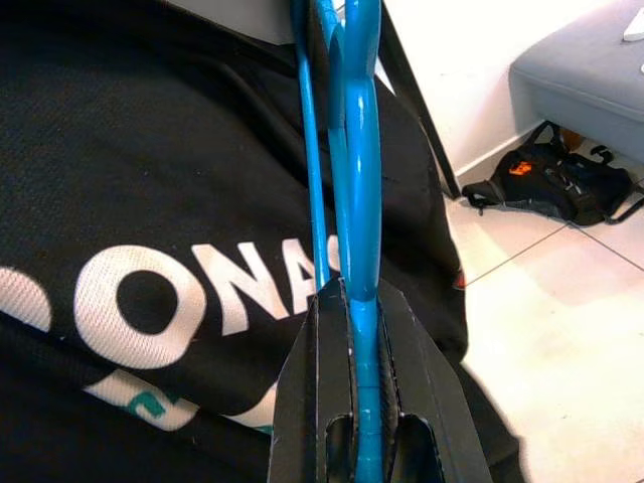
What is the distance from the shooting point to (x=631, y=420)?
0.79m

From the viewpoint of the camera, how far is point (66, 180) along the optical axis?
126mm

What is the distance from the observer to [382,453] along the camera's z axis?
0.07m

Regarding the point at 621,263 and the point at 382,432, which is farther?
the point at 621,263

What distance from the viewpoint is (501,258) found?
3.347 ft

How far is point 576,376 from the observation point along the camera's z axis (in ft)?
2.79

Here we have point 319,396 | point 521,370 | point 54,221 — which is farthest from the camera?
point 521,370

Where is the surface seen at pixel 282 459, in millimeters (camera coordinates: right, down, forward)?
(-6, 35, 64)

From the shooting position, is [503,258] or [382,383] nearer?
[382,383]

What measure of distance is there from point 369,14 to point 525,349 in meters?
0.99

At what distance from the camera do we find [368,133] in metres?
0.08

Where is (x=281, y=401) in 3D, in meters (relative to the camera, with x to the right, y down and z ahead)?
(-0.007, 0.029, 0.072)

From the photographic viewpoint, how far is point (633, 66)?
853 mm

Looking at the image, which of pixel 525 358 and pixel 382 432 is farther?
pixel 525 358

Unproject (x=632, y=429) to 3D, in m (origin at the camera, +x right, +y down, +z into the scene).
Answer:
(0.601, 0.366, 0.779)

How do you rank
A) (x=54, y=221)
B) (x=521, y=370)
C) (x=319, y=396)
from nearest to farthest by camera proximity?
(x=319, y=396) → (x=54, y=221) → (x=521, y=370)

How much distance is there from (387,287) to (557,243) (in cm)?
105.3

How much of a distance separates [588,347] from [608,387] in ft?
0.27

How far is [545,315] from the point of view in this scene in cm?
91.9

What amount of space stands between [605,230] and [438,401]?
110.7 cm

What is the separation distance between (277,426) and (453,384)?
33 mm

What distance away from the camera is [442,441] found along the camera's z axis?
0.07 meters

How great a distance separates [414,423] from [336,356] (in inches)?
0.69
